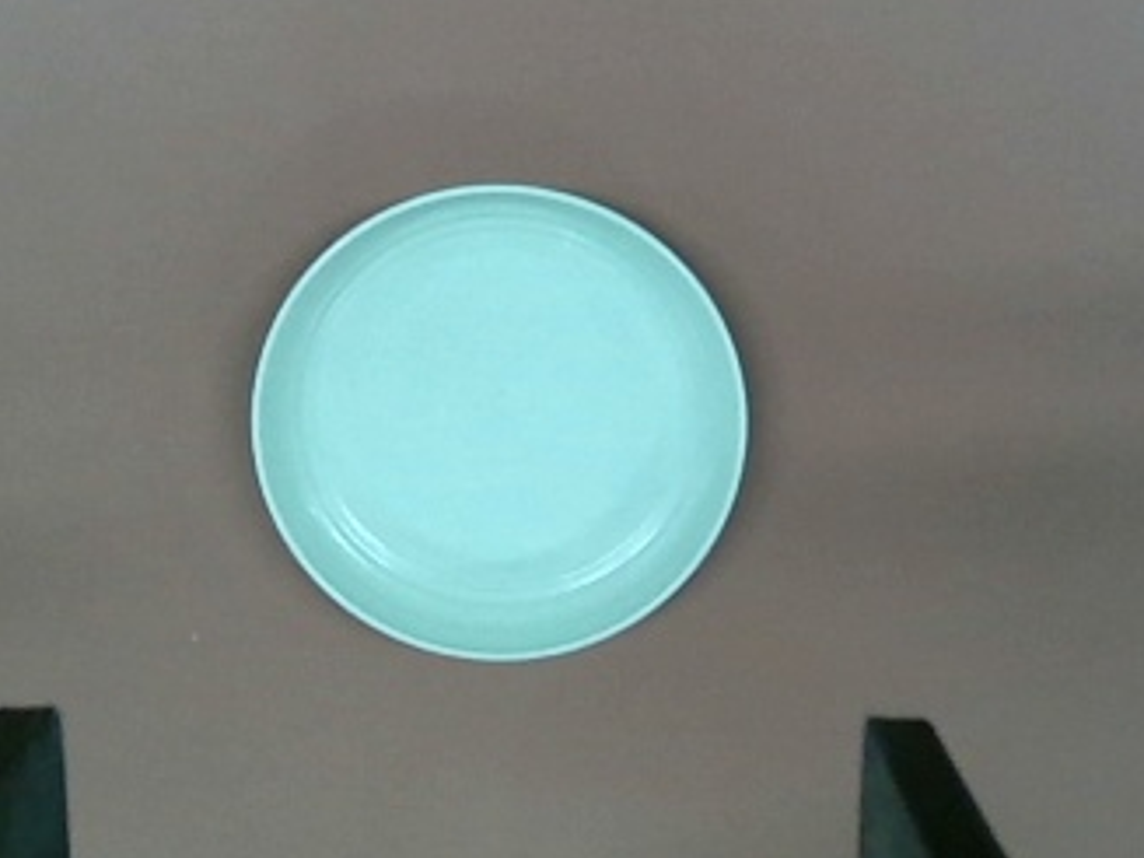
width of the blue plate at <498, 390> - 19.9 cm
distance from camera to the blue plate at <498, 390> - 56.1 cm
